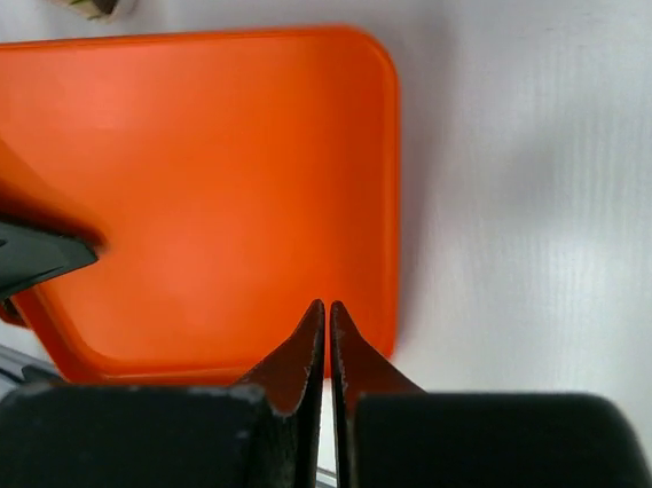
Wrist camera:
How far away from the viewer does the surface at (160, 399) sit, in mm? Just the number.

34

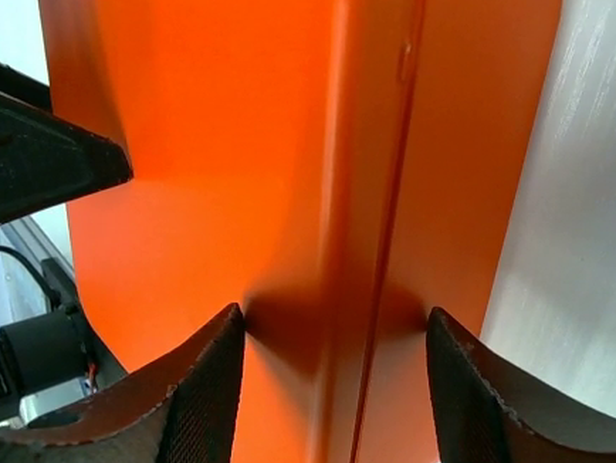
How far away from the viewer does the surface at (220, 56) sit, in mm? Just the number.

127

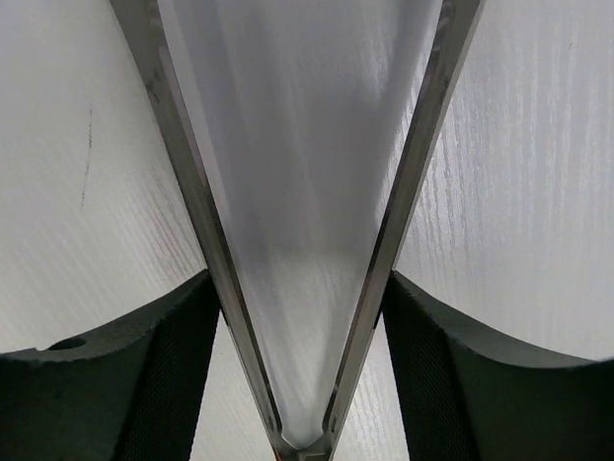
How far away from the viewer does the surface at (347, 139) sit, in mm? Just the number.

127

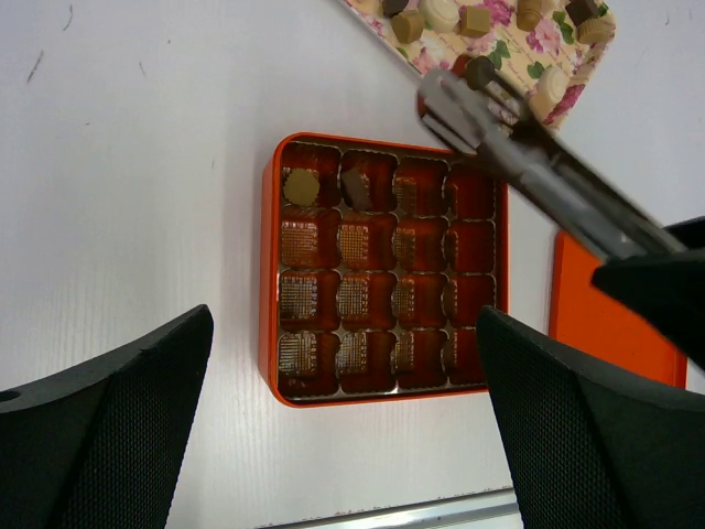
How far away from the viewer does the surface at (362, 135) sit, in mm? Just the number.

356

